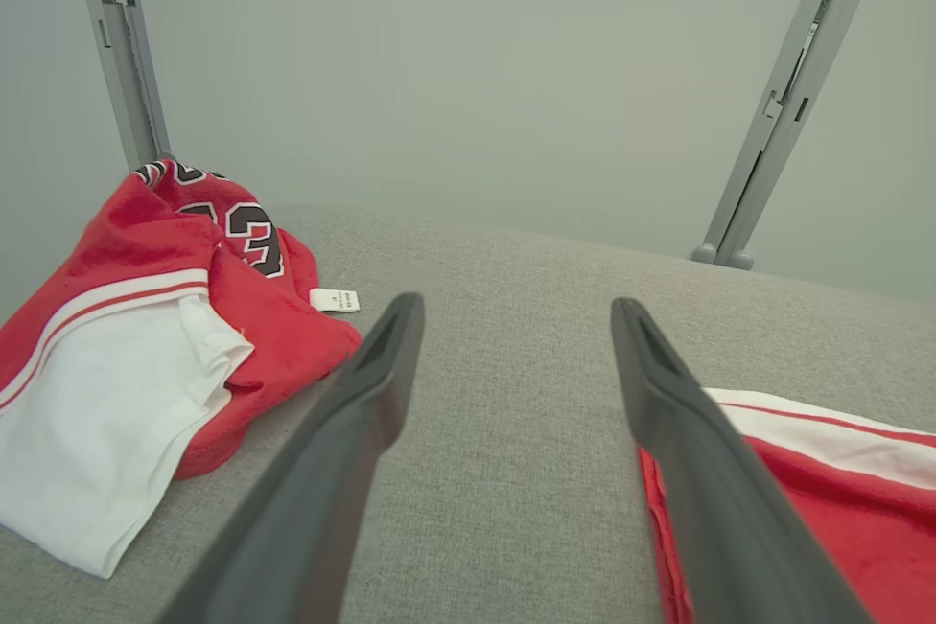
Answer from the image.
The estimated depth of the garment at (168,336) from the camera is 24 cm.
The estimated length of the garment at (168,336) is 22 cm.
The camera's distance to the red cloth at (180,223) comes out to 26 cm.
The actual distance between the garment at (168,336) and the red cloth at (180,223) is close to 7 cm.
